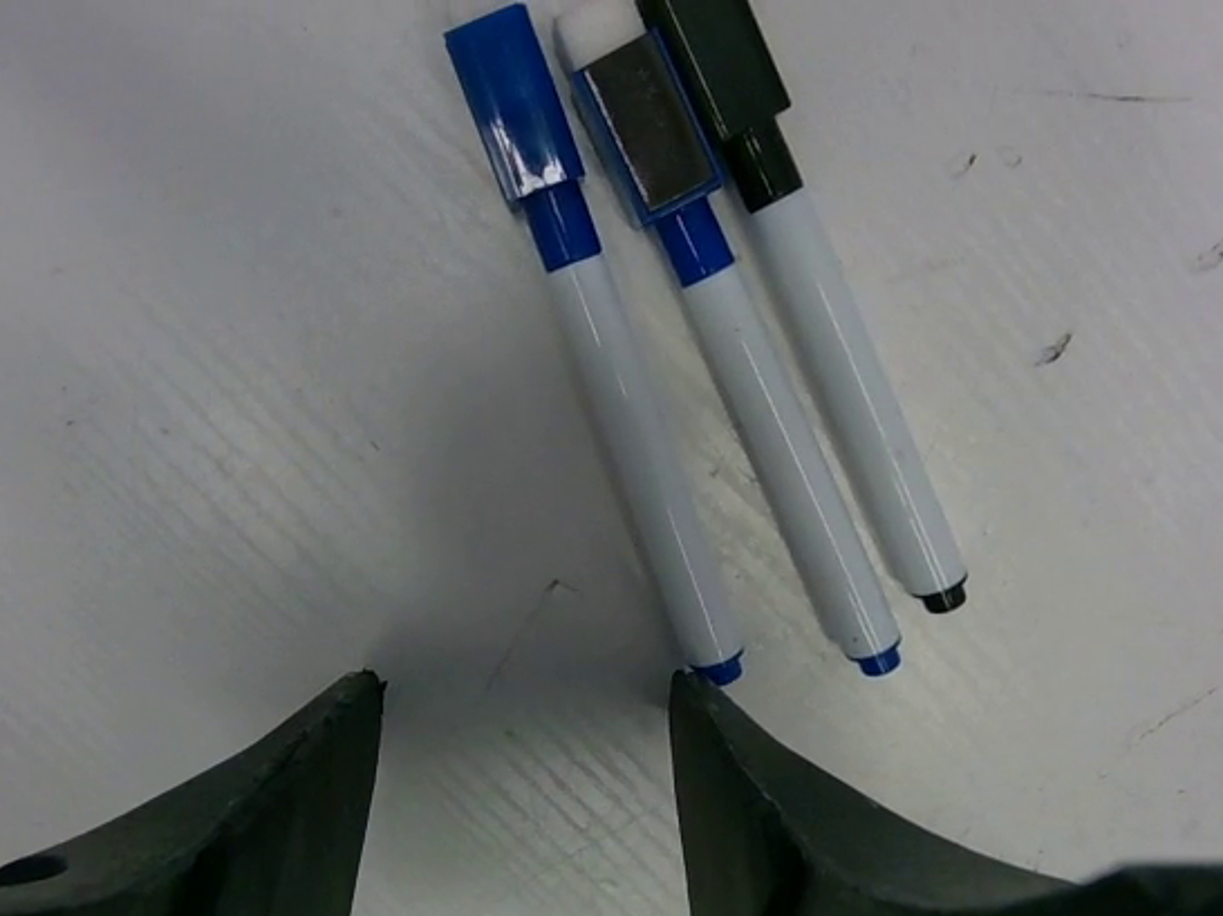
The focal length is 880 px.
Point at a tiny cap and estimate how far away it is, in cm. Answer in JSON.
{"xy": [498, 61], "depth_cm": 12.0}
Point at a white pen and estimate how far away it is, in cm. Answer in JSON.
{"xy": [713, 39], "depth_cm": 12.0}
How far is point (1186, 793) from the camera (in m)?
0.162
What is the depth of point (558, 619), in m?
0.151
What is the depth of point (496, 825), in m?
0.160
